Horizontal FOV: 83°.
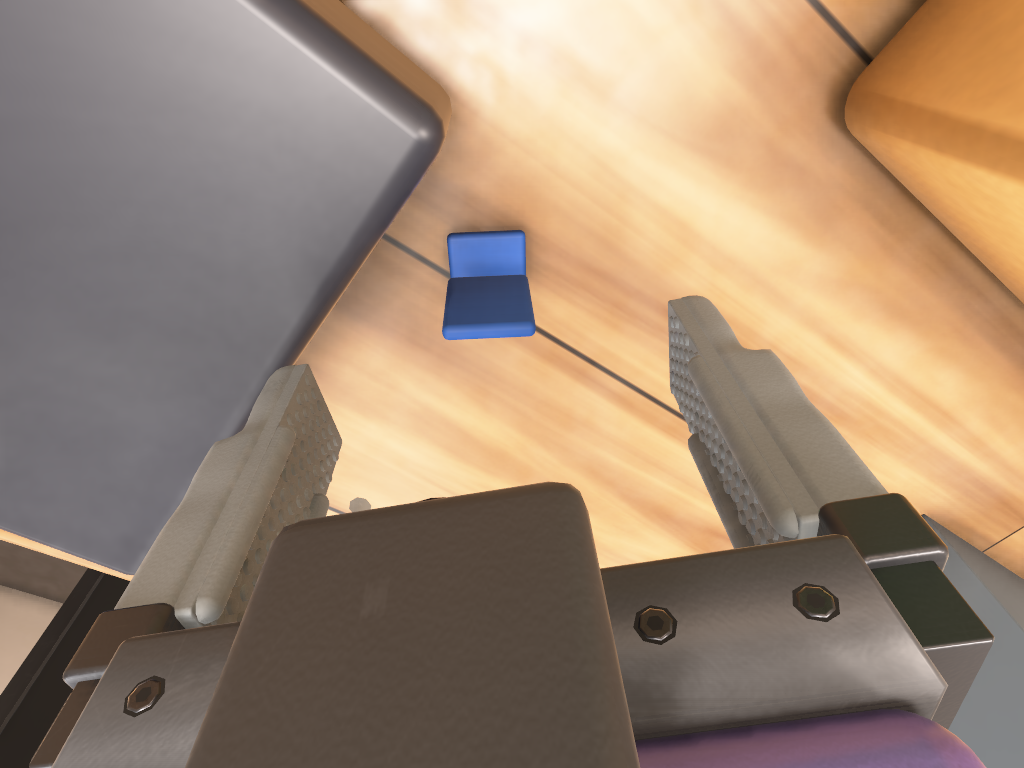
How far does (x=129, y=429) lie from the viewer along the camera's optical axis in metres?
0.19

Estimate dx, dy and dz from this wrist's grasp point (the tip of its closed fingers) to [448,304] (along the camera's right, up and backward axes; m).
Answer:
(-0.015, 0.023, -0.024)

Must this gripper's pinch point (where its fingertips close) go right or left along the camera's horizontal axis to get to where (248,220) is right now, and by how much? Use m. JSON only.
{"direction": "left", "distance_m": 0.065}

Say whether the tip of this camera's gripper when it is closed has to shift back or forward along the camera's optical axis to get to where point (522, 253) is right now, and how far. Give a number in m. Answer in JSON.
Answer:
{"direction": "forward", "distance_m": 0.057}

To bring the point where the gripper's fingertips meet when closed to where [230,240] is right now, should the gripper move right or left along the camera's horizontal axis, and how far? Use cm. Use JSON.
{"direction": "left", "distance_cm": 7.2}

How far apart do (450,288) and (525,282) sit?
2.5cm

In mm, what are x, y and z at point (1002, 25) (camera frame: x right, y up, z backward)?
(119, 87, -140)

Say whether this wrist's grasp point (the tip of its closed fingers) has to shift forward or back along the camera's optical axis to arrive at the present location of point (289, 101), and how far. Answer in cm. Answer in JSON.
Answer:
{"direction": "back", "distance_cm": 2.0}

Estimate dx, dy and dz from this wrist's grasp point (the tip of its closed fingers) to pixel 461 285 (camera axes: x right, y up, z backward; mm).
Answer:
(-12, 31, -36)

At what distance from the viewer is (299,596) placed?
5.0 cm

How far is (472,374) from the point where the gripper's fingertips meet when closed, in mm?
92

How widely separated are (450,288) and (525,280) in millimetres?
26

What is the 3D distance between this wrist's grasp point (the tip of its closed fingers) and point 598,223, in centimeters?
8.9

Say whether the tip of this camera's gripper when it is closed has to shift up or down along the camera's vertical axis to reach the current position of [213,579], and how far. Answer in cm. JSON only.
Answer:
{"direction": "down", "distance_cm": 3.5}

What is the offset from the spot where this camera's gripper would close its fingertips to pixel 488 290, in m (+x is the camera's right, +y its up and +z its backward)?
(-0.003, 0.028, -0.032)

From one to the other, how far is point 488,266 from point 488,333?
5.5 centimetres

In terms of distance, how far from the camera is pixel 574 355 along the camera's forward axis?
24.6 centimetres

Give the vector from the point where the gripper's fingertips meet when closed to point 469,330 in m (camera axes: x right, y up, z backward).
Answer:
(-0.008, 0.013, -0.012)

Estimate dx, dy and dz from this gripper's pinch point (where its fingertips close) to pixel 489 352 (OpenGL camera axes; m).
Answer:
(-0.005, 0.011, -0.085)

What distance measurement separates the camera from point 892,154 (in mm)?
174
